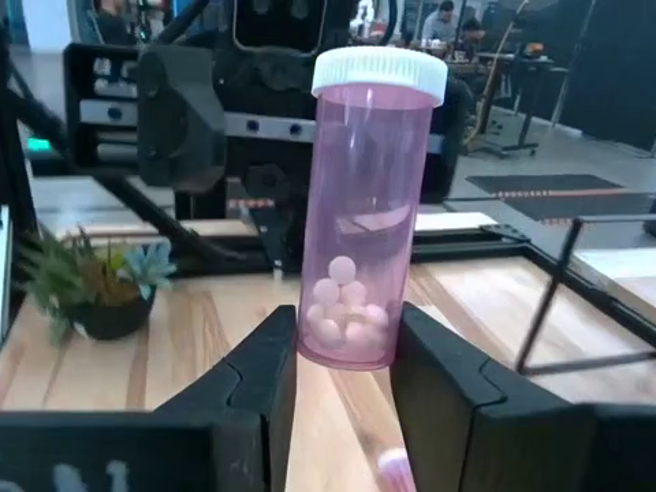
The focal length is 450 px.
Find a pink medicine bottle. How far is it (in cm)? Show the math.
Position in the image: (379, 82)
Edge pixels: (335, 366), (385, 46)
Size in the image = √((385 - 335)² + (366 - 46)²) = 324 px
Physical size ≈ 6.6 cm
Depth = focal length · physical size / size in the image = 450 · 6.6 / 324 = 9.2 cm
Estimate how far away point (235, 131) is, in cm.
20.6
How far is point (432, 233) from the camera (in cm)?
73.7
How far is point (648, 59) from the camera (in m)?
4.51
